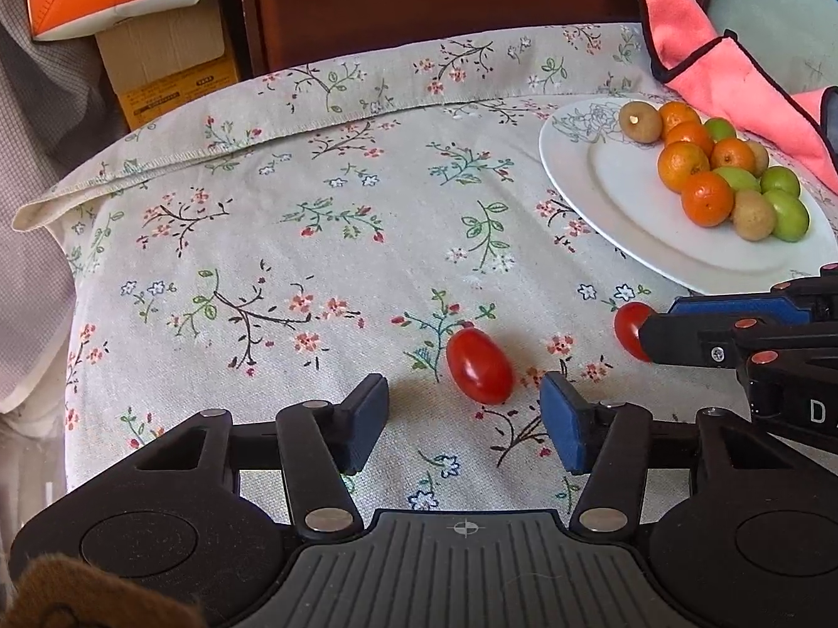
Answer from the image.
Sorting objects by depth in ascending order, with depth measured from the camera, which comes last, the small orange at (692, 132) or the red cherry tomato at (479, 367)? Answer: the small orange
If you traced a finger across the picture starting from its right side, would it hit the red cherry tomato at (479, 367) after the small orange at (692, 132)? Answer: yes
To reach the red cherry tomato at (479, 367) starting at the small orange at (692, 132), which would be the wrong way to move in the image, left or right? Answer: right
